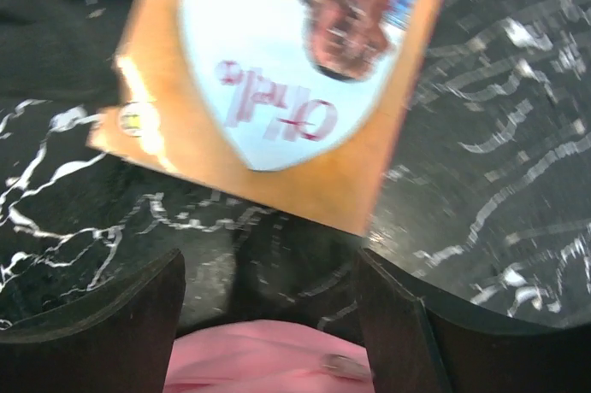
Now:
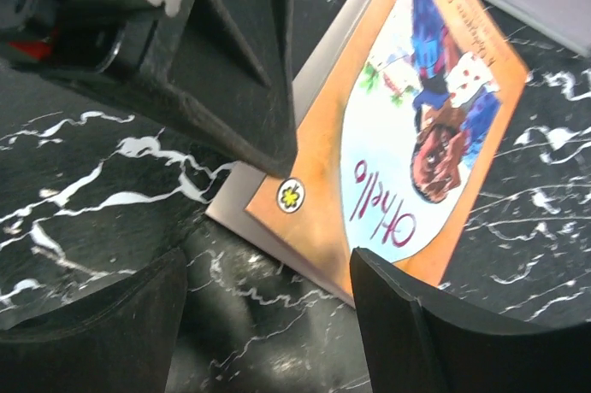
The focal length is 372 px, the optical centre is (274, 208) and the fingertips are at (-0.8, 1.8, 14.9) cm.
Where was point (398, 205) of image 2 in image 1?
[304, 95]
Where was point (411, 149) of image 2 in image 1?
[300, 26]
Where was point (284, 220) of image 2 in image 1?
[136, 145]
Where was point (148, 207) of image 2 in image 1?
[89, 170]
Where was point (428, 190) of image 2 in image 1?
[346, 69]
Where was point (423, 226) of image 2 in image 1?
[348, 111]
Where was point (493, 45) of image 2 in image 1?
out of view
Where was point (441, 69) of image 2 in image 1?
out of view
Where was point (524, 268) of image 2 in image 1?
[508, 127]
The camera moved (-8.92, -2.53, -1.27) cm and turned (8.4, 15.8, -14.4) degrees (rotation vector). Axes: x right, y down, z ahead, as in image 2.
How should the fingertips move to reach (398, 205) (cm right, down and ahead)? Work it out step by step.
Same point in image 1: (304, 95)
Lens distortion: small
With the camera's turn undone = (304, 95) rotated by (-8.4, -15.8, 14.4) degrees = (222, 150)
Shift in x = 222 - 398 = -176 px
Pixels from centre = 222 - 274 = -52 px
Depth = (focal length × move right - pixels from centre × move ahead) / shift = (372 × (-8.92) - (-52) × (-1.27)) / (-176) = (-3318.24 - 66.04) / (-176) = -3384.28 / (-176) = 19.2 cm
Right of the camera = (x - centre x) × depth / focal length = (398 - 274) × 19.2 / 372 = 6.4 cm
Down from the camera = (y - centre y) × depth / focal length = (205 - 208) × 19.2 / 372 = -0.2 cm
From the fingertips = (right, down, depth) - fingertips = (6.4, -0.2, 19.2) - (-0.8, 1.8, 14.9) = (7.2, -2.0, 4.3) cm
Would the fingertips close on that exact spot? no
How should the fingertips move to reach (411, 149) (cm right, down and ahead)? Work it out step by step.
Same point in image 1: (300, 26)
Lens distortion: small
With the camera's turn undone = (300, 26) rotated by (-8.4, -15.8, 14.4) degrees = (235, 88)
Shift in x = 235 - 411 = -176 px
Pixels from centre = 235 - 274 = -39 px
Depth = (focal length × move right - pixels from centre × move ahead) / shift = (372 × (-8.92) - (-39) × (-1.27)) / (-176) = (-3318.24 - 49.53) / (-176) = -3367.77 / (-176) = 19.1 cm
Right of the camera = (x - centre x) × depth / focal length = (411 - 274) × 19.1 / 372 = 7.0 cm
Down from the camera = (y - centre y) × depth / focal length = (149 - 208) × 19.1 / 372 = -3.0 cm
From the fingertips = (right, down, depth) - fingertips = (7.0, -3.0, 19.1) - (-0.8, 1.8, 14.9) = (7.8, -4.8, 4.2) cm
Would the fingertips close on that exact spot? no
